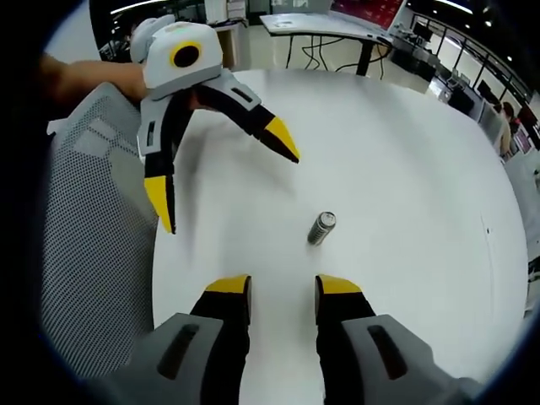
- Which of the point at (315, 145) or the point at (144, 131) is the shorter distance from the camera?
- the point at (144, 131)
- What's the depth of the point at (239, 191) in this frame?
- approximately 20.7 centimetres
- Measure how far the point at (257, 312) and the point at (258, 110) are from each other.
- approximately 19.9 centimetres
- Camera distance of the point at (258, 110)?
- approximately 16.5 centimetres
- Is the point at (257, 312) further away from the camera than the point at (146, 243)? True or false?
- false
- Does the gap between the lens and the point at (364, 67) exceed 90 centimetres? True or false?
- false
